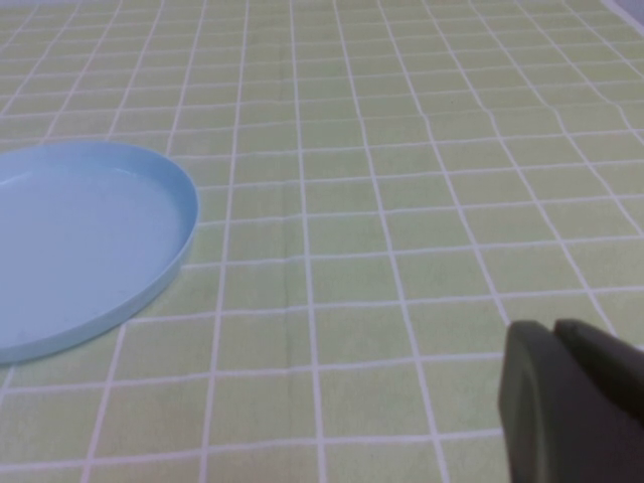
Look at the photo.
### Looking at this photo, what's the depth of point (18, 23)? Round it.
approximately 0.63 metres

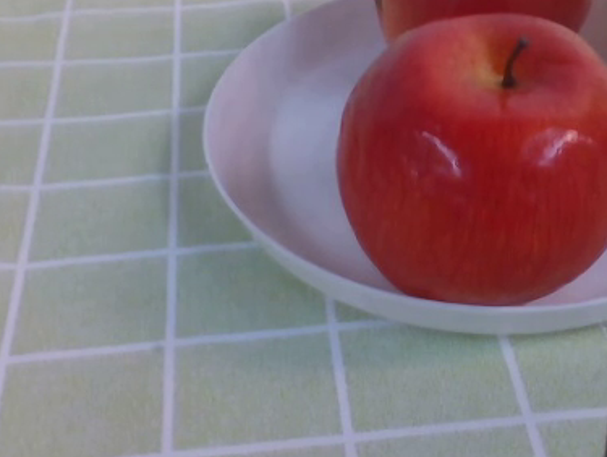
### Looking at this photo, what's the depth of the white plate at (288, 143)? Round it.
approximately 0.36 metres

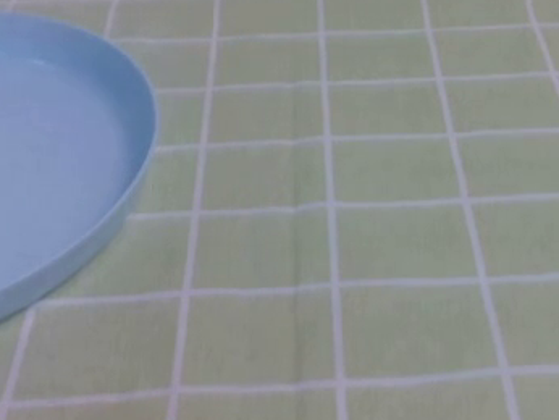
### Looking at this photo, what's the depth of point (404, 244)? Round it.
approximately 0.33 metres

